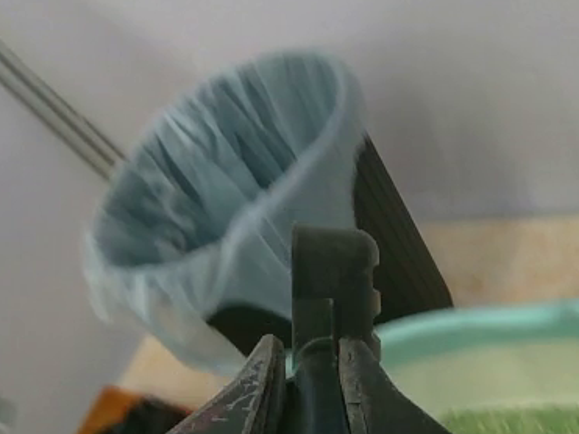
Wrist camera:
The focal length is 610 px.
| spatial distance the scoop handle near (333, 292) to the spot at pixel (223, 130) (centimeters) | 40.8 |
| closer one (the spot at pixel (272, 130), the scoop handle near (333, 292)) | scoop handle near (333, 292) |
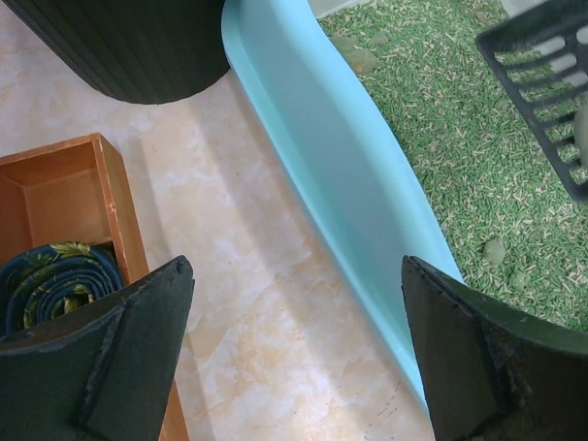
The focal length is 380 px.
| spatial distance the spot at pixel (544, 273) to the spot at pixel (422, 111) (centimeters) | 17.1 |
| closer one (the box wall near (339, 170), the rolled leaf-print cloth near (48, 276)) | box wall |
